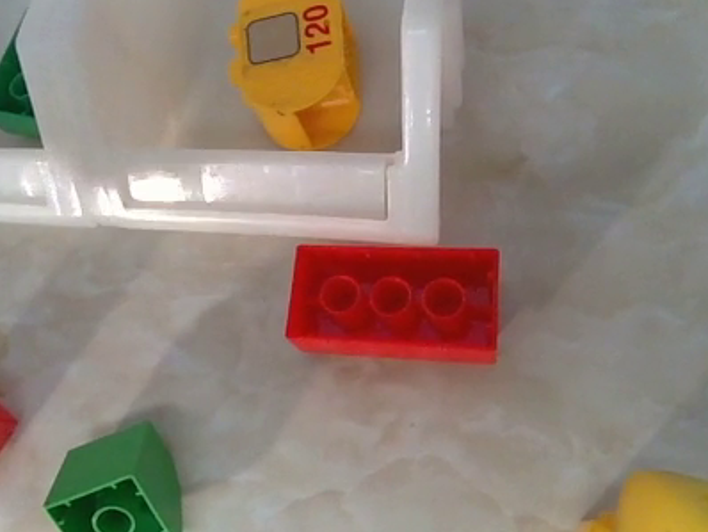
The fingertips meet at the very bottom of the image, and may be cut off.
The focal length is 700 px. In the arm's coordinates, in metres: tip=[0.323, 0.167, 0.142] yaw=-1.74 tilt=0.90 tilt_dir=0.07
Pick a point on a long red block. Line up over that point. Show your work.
Long red block: at (394, 303)
Going straight down, the gripper lands at: (422, 530)
Offset right in the picture ≈ -0.001 m
Offset up in the picture ≈ 0.066 m
Picture right, in the arm's axes = (cos(yaw), sin(yaw)) = (cos(-1.74), sin(-1.74)) = (-0.168, -0.986)
Picture up, in the arm's axes = (-sin(yaw), cos(yaw)) = (0.986, -0.168)
Move = offset right * picture right + offset up * picture up = -0.001 * (-0.168, -0.986) + 0.066 * (0.986, -0.168) = (0.065, -0.010) m
Target = tip + move = (0.323, 0.167) + (0.065, -0.010) = (0.388, 0.157) m
Length of the move = sqrt(0.065^2 + (-0.010)^2) = 0.066 m
Already lined up (within 0.02 m)? 0.066 >= 0.02, so no
